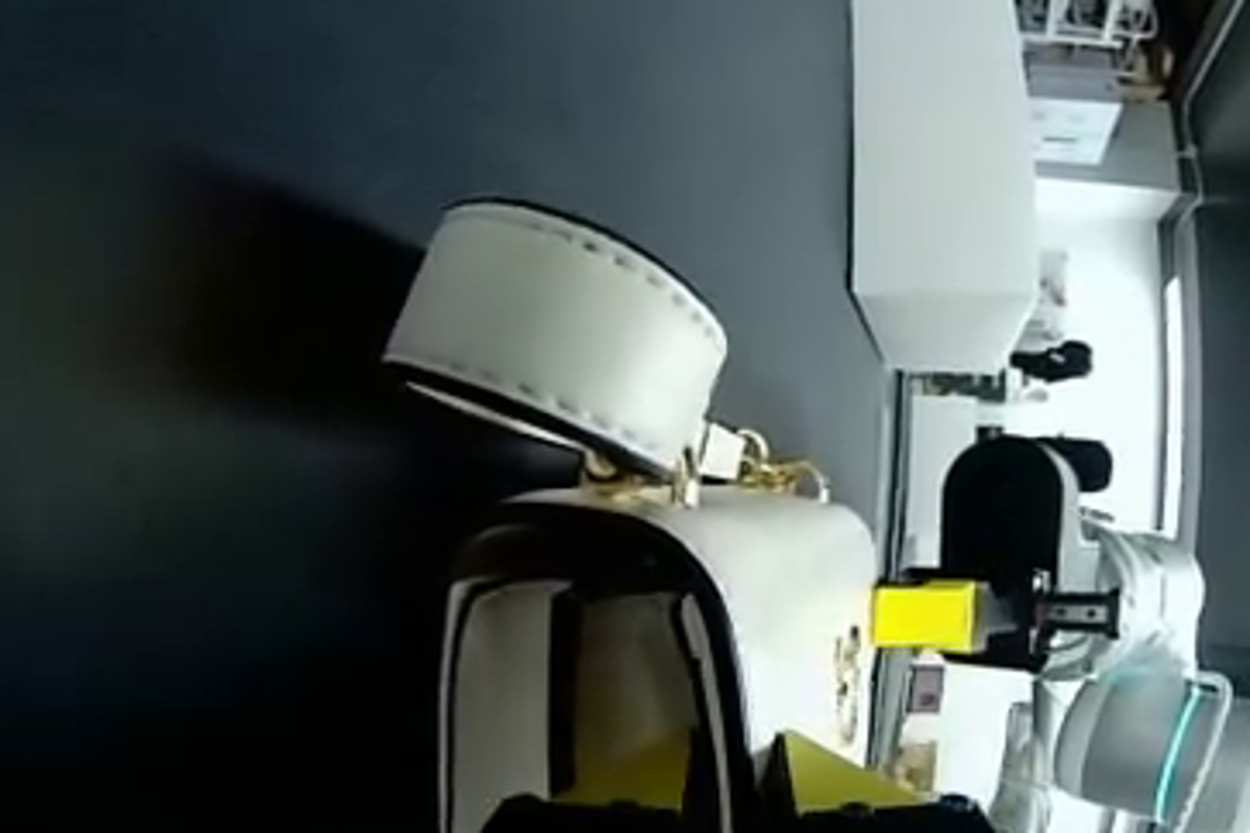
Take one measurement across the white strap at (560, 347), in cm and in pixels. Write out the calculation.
True span ≈ 2.4 cm
Edge pixels: (530, 418), (611, 231)
Apparent span = √((611 − 530)² + (418 − 231)²) = 204 px
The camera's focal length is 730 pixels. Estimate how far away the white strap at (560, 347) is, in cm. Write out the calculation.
Depth = focal length × true span ÷ apparent span = 730 × 2.4 ÷ 204 = 8.6 cm
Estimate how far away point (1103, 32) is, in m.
3.372
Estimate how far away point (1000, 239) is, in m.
0.522
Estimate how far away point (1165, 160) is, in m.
4.540
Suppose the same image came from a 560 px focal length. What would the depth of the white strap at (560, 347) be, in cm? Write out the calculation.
Depth = focal length × true span ÷ apparent span = 560 × 2.4 ÷ 204 = 6.6 cm
